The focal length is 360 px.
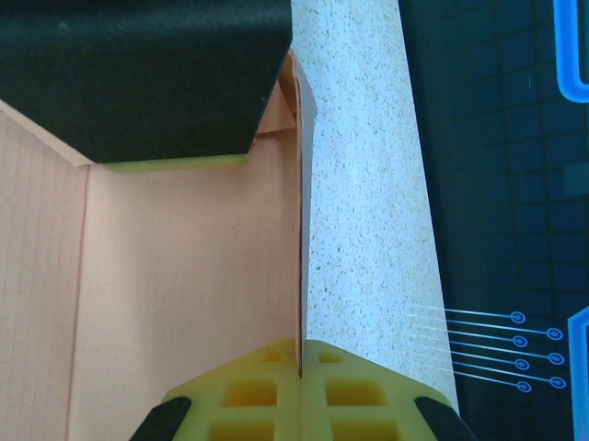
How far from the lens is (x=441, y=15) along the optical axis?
40.8 centimetres

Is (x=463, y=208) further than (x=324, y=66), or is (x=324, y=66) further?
(x=463, y=208)

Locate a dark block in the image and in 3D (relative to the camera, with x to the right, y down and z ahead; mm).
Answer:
(147, 73), at (-25, -25, 60)

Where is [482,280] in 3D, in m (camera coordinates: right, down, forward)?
(0.252, 0.076, 0.483)

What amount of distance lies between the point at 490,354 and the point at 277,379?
0.55 metres

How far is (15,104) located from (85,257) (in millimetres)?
98

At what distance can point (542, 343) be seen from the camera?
1.523 ft

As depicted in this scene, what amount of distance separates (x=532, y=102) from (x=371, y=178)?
0.21 meters

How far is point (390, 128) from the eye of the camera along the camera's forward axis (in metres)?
0.38

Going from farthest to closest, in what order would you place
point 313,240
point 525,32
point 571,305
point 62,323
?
point 571,305, point 525,32, point 313,240, point 62,323

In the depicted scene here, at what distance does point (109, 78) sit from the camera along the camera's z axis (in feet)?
0.20

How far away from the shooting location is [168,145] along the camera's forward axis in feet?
0.28

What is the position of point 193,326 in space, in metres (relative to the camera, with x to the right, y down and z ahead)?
(-0.041, 0.042, 0.146)

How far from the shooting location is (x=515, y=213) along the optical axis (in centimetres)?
43.2

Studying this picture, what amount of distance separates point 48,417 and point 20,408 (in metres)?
0.01

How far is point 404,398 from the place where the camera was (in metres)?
0.06

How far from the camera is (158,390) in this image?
0.15 metres

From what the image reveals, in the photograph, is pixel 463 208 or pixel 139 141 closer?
pixel 139 141
